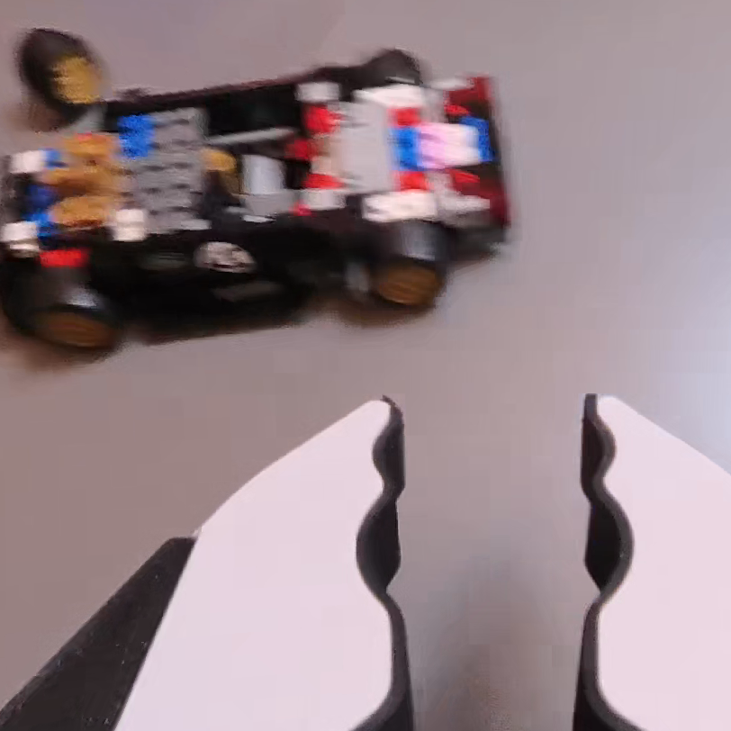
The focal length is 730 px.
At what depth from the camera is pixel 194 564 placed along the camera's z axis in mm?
92

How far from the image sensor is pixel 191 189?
8.93 inches

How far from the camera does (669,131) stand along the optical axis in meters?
0.231

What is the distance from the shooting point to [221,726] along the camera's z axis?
7.0 centimetres

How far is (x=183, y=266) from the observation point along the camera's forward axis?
21.9 cm

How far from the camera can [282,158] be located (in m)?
0.250

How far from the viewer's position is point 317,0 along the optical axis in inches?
11.54

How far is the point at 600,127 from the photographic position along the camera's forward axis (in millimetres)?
238
